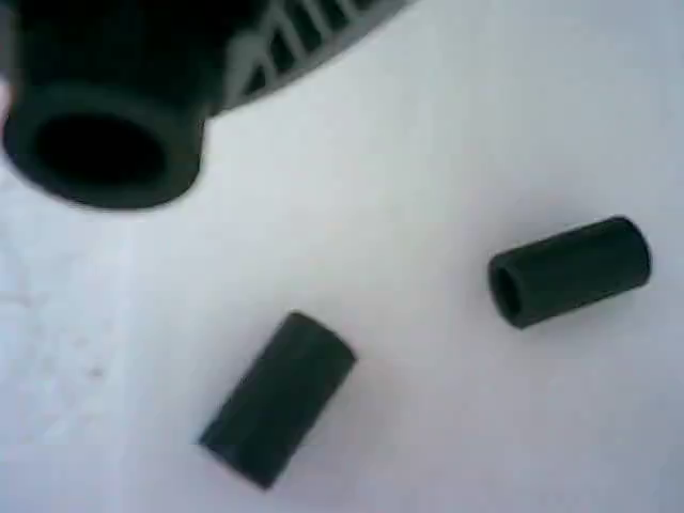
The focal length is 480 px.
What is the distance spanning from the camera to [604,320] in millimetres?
235

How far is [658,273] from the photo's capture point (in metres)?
0.230

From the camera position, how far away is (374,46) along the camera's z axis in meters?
0.236

